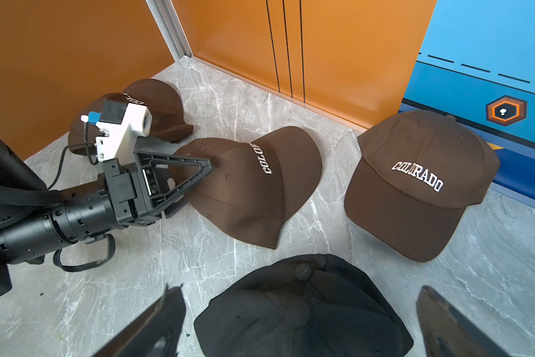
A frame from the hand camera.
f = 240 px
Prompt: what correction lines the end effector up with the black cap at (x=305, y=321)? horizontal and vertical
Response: 0.1in to the right and 2.5in down, then it's aligned.

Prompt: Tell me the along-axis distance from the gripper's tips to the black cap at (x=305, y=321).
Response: The black cap at (x=305, y=321) is 1.2in ahead.

